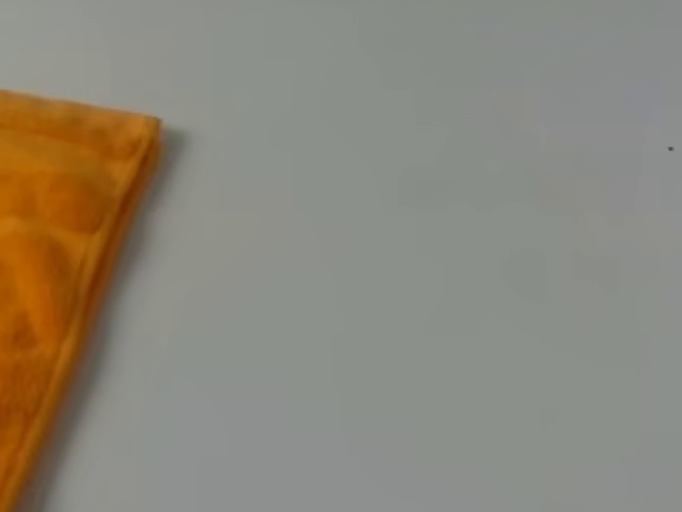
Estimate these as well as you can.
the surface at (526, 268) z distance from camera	20 inches
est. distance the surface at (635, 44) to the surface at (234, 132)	8 inches
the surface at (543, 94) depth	23 inches
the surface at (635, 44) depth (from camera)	24 inches
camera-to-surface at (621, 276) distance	20 inches
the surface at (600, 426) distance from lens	17 inches
